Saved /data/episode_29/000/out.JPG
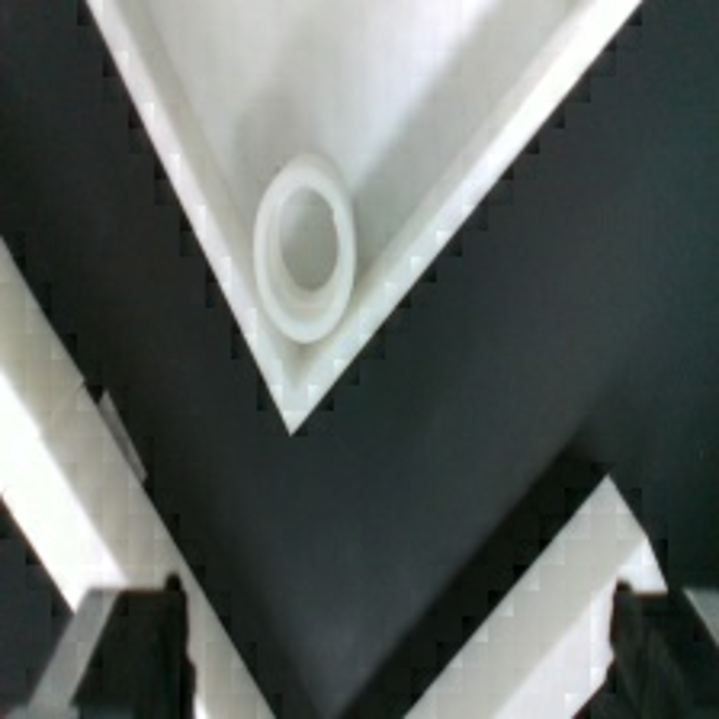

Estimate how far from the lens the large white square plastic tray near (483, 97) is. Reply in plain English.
The camera is 0.180 m from the large white square plastic tray near (483, 97).

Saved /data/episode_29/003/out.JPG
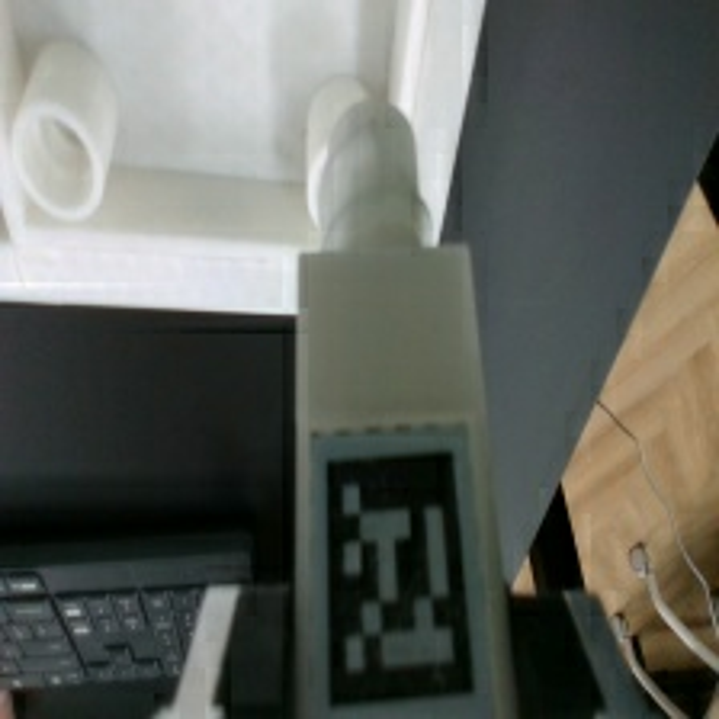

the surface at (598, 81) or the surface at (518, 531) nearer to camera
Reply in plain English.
The surface at (598, 81) is closer.

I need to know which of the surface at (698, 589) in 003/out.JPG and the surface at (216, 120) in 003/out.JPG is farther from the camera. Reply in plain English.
The surface at (698, 589) in 003/out.JPG, it's more distant.

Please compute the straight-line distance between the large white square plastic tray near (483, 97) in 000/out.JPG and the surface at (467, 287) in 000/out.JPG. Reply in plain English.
Looks like 0.039 m.

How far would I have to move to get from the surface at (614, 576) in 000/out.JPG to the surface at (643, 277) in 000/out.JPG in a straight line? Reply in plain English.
0.065 m or so.

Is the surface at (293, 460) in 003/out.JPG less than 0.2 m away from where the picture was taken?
no

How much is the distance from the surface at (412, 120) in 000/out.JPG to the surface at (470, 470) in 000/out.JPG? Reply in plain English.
I'd say 0.082 m.

